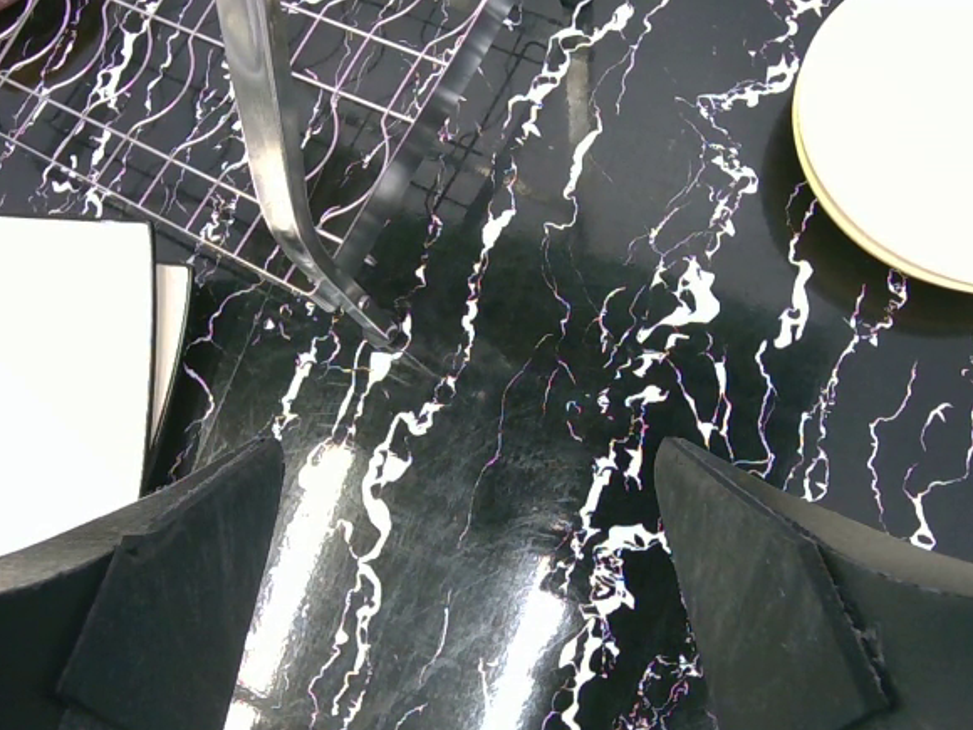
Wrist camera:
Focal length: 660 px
Prompt: What is the remaining forward travel for the fingers to reach the round plate @ (898, 126) in mm?
Response: About 253 mm.

Prompt: In the photo, does the round plate @ (898, 126) appear to the left of the hand? Reply YES or NO.
Response: NO.

